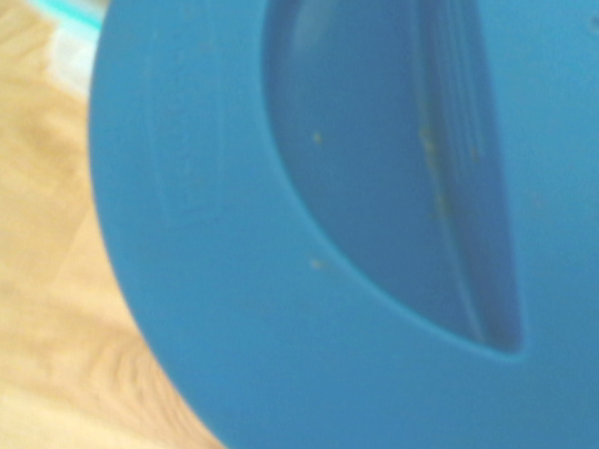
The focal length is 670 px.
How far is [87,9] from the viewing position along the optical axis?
0.358 metres

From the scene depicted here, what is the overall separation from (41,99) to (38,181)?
0.142ft

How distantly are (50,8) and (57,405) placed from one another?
0.209 metres

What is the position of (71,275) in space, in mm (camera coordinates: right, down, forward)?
(-122, 27, 366)

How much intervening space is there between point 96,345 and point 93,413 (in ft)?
0.122

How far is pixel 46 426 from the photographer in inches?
14.37

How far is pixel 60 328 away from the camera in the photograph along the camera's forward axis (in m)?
0.366

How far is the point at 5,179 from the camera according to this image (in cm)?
35.9

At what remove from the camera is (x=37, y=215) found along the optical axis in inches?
14.26

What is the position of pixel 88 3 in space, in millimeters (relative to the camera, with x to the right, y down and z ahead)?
(-110, -115, 358)

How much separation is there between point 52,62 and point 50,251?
0.100 meters

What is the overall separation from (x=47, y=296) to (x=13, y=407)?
0.061m

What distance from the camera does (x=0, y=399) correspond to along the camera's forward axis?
0.361m

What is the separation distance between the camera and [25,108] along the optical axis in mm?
359

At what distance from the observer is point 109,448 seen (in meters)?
0.371

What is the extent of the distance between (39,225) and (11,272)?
0.029 meters

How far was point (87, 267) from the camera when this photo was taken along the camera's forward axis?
368 millimetres

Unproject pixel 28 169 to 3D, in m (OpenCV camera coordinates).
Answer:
(-0.143, -0.029, 0.361)
